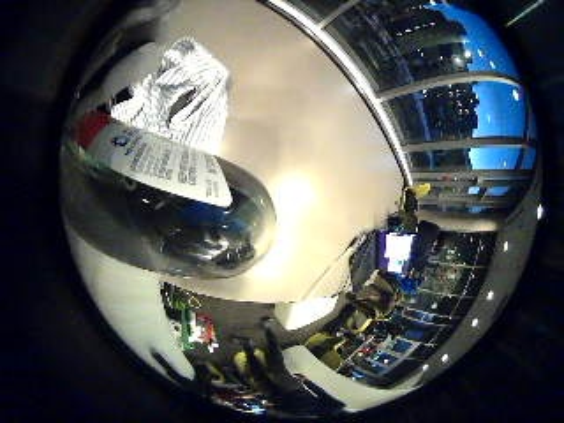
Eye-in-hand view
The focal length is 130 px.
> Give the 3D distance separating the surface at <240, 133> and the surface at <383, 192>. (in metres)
Roughly 0.826 m.
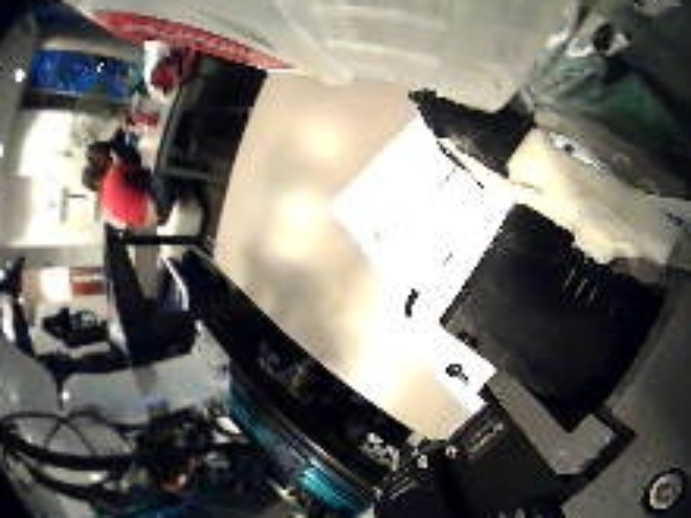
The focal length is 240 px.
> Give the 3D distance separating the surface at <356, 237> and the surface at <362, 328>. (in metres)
Roughly 0.119 m.
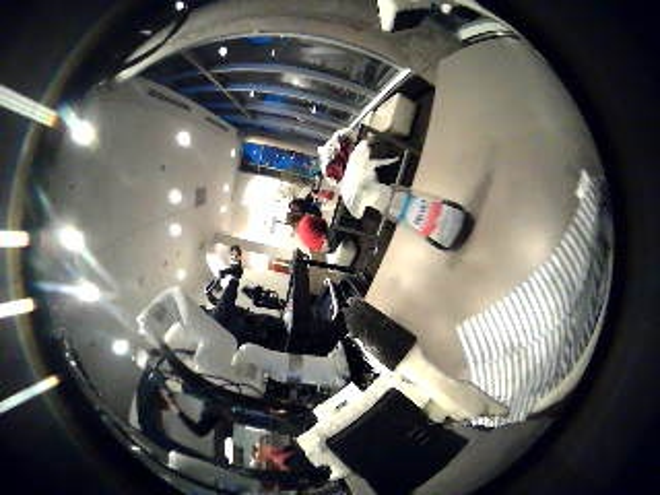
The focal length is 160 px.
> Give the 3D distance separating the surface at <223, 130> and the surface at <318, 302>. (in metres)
Roughly 6.060 m.
